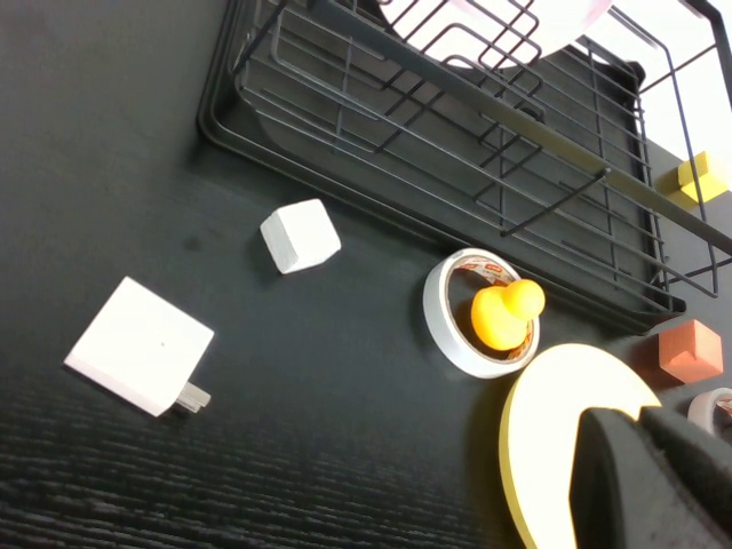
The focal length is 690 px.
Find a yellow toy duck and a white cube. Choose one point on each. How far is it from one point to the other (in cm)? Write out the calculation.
Yellow toy duck: pixel (504, 309), depth ~ 49.1 cm
White cube: pixel (301, 237), depth ~ 42.2 cm
Gap across the image ~ 14.6 cm
Depth gap = 49.1 - 42.2 = 6.9 cm
Distance = sqrt(gap across the image**2 + depth gap**2) = sqrt(14.6**2 + 6.9**2) = 16.1 cm
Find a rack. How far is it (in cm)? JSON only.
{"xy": [519, 160], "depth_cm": 60.9}
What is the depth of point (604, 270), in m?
0.602
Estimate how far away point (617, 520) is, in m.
0.079
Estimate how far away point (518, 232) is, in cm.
55.4
